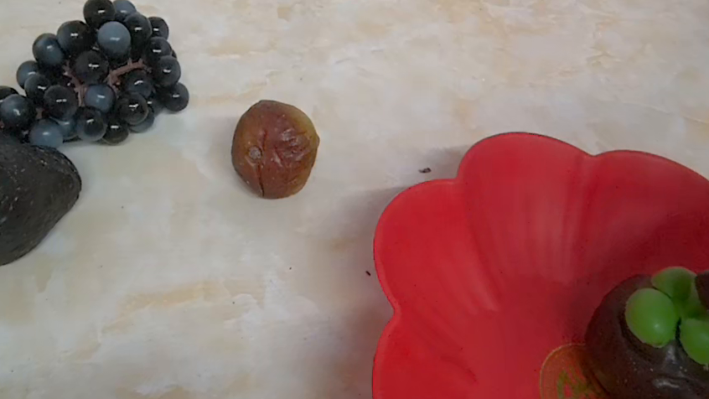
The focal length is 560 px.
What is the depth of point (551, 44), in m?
0.475
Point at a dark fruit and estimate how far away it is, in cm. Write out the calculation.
Position in the image: (274, 137)
Opposite edges: (262, 197), (284, 104)
Size in the image = sqrt((284 - 262)^2 + (197 - 104)^2) = 96 px
True size ≈ 5.0 cm
Distance = focal length * true size / size in the image = 560 * 5.0 / 96 = 29.2 cm
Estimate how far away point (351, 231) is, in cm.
32.7
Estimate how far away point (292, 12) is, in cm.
46.2
